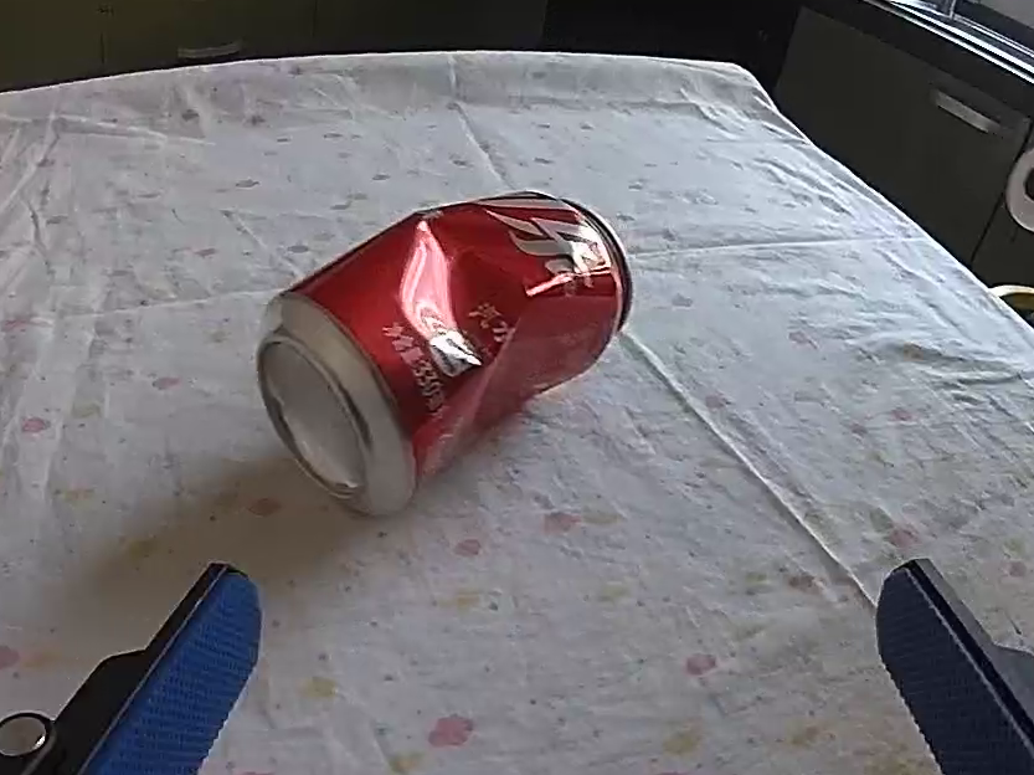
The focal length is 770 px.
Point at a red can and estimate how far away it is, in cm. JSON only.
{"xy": [417, 339], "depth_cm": 18.2}
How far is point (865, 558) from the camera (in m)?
0.236
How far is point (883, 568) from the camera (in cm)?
23.3
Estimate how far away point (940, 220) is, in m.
0.926
